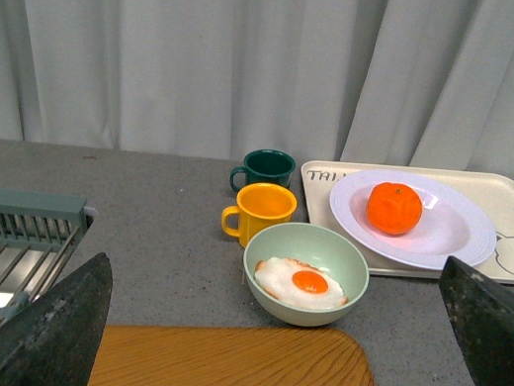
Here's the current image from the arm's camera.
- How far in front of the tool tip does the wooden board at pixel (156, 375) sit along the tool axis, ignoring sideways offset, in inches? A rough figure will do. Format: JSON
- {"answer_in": 6}
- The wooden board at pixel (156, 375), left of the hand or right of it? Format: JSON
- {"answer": "left"}
